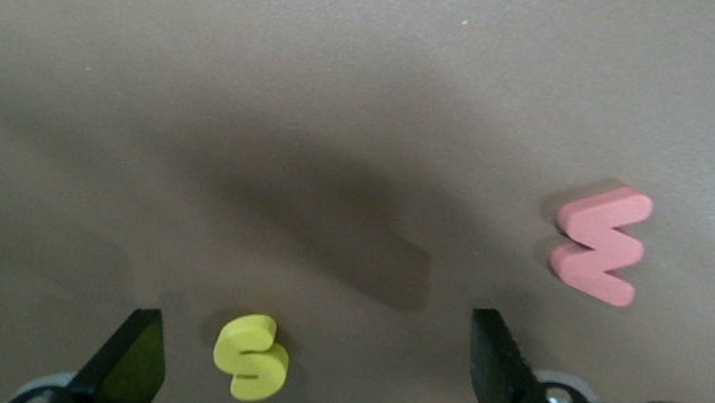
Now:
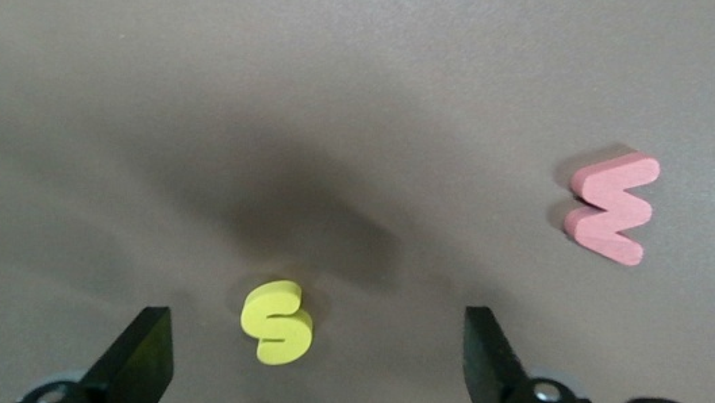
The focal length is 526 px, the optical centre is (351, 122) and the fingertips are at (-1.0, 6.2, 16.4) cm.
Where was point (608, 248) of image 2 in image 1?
[596, 287]
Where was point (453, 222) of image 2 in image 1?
[433, 258]
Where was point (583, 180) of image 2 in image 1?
[569, 216]
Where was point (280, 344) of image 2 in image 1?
[254, 380]
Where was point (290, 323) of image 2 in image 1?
[263, 360]
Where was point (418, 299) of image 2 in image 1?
[398, 335]
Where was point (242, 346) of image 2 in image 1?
[216, 381]
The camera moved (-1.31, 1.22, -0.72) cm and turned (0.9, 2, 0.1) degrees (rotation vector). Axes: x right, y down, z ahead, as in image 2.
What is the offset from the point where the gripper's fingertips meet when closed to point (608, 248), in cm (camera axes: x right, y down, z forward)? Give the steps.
In image 1: (596, 287)
Lens distortion: small
Corrected for the turn = (596, 287) rotated by (-0.9, -2, -0.1) degrees = (575, 293)
Parallax in y = 293 - 248 = 45 px
Pixels from centre = 293 - 122 = 171 px
Depth = (focal length · move down - pixels from centre · move ahead) / parallax = (526 · 1.22 - 171 · (-0.72)) / 45 = (641.72 - (-123.12)) / 45 = 764.84 / 45 = 17.0 cm
Right of the camera = (x - centre x) · depth / focal length = (608 - 351) · 17.0 / 526 = 8.3 cm
Down from the camera = (y - centre y) · depth / focal length = (248 - 122) · 17.0 / 526 = 4.1 cm
From the fingertips = (right, down, depth) - fingertips = (8.3, 4.1, 17.0) - (-1.0, 6.2, 16.4) = (9.3, -2.1, 0.6) cm
If I closed now, would that point be between the fingertips? no
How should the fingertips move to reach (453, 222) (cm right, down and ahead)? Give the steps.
In image 1: (433, 258)
Lens distortion: small
Corrected for the turn = (433, 258) rotated by (-0.9, -2, -0.1) degrees = (415, 266)
Parallax in y = 266 - 222 = 44 px
Pixels from centre = 266 - 122 = 144 px
Depth = (focal length · move down - pixels from centre · move ahead) / parallax = (526 · 1.22 - 144 · (-0.72)) / 44 = (641.72 - (-103.68)) / 44 = 745.4 / 44 = 16.9 cm
Right of the camera = (x - centre x) · depth / focal length = (453 - 351) · 16.9 / 526 = 3.3 cm
Down from the camera = (y - centre y) · depth / focal length = (222 - 122) · 16.9 / 526 = 3.2 cm
From the fingertips = (right, down, depth) - fingertips = (3.3, 3.2, 16.9) - (-1.0, 6.2, 16.4) = (4.3, -3.0, 0.5) cm
If I closed now, would that point be between the fingertips? no
